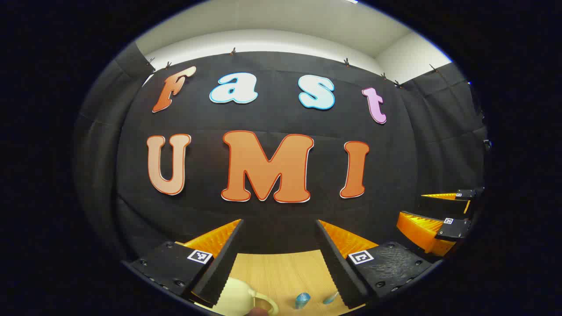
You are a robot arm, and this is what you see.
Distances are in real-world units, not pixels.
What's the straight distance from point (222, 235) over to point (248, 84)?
About 70.6 cm
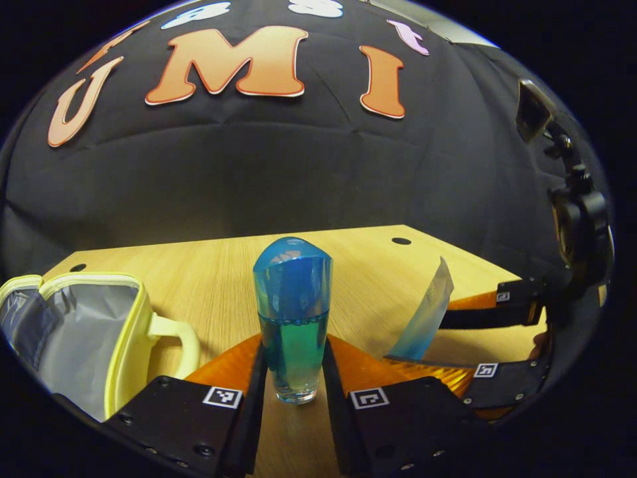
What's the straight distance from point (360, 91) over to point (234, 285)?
About 60.2 cm
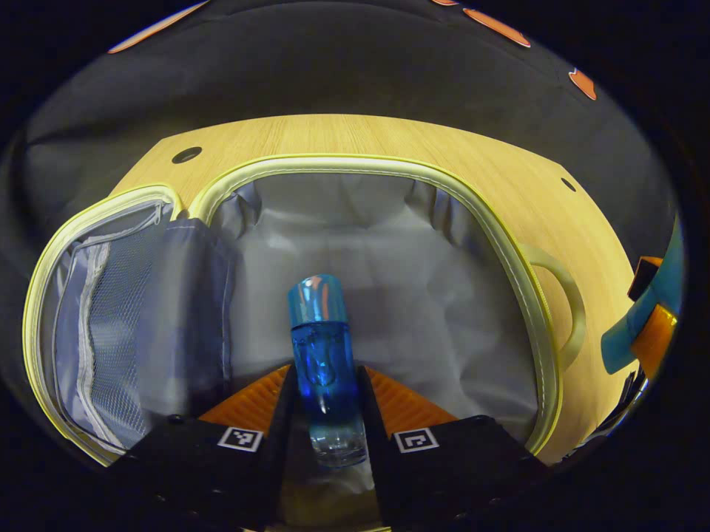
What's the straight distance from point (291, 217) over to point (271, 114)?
About 33.9 cm
